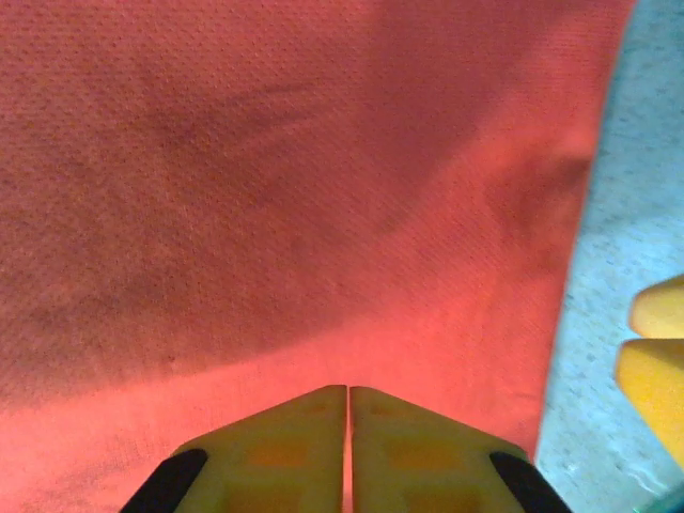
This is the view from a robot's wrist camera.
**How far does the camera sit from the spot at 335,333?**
~14.0 cm

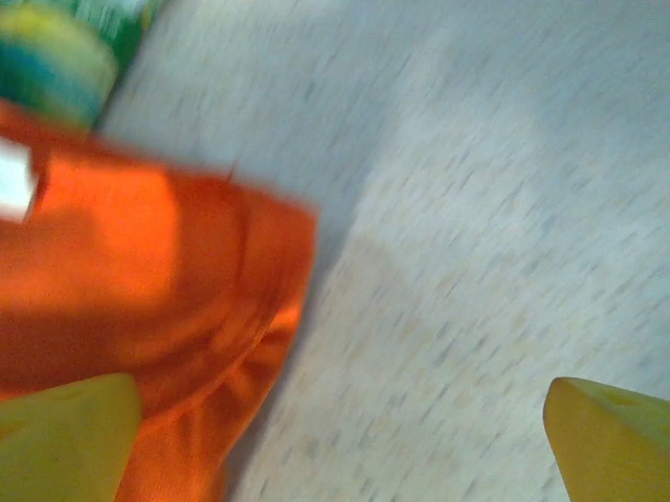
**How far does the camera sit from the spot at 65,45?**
~16.8 cm

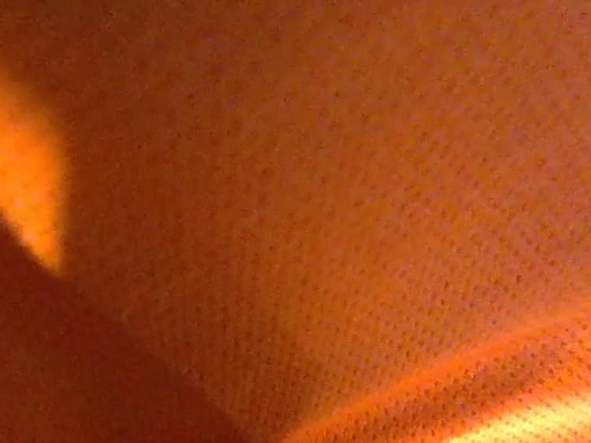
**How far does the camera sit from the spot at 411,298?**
~8.8 cm

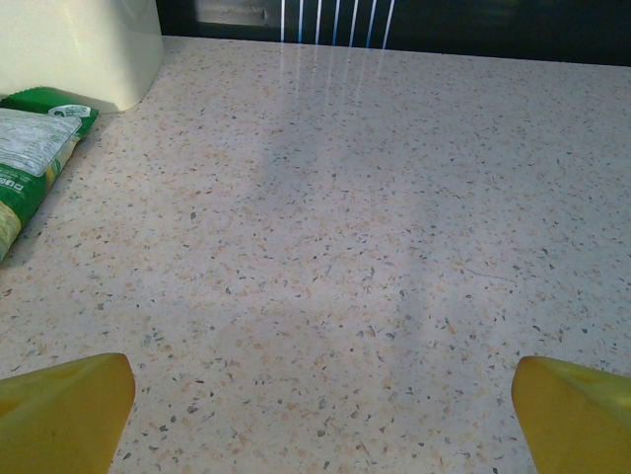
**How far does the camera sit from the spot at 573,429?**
~7.2 cm

